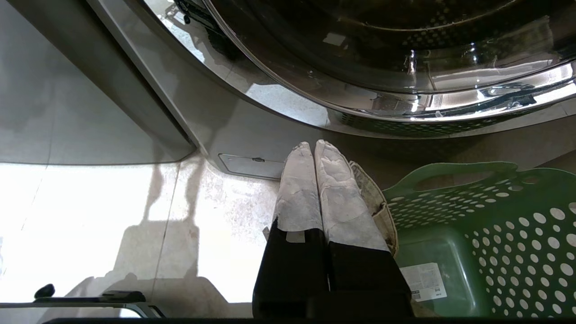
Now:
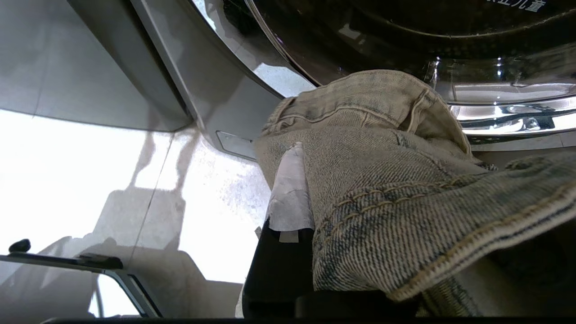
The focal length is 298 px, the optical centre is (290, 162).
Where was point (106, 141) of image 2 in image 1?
[116, 180]
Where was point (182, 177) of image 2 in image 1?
[192, 204]
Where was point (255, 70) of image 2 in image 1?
[248, 91]
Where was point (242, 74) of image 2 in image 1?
[236, 98]
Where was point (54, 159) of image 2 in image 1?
[69, 204]
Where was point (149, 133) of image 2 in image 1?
[156, 166]
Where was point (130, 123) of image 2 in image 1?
[137, 159]
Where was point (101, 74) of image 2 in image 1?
[104, 117]
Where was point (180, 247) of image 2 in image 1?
[199, 273]
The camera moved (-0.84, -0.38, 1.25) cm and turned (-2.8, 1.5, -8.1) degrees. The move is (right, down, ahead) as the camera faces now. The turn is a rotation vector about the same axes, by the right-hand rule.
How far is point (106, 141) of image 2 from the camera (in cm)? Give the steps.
In image 1: (116, 180)
Lens distortion: small
With the camera's turn undone = (116, 180) rotated by (2.8, -1.5, 8.1) degrees = (106, 140)
Parallax in y = 140 - 141 = -1 px, too small to triangulate
Estimated depth ~ 70.4 cm
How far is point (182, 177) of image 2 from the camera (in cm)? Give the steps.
In image 1: (192, 204)
Lens distortion: small
With the camera's turn undone = (192, 204) rotated by (2.8, -1.5, 8.1) degrees = (180, 175)
Parallax in x = 180 - 182 = -2 px, too small to triangulate
Estimated depth ~ 69.1 cm
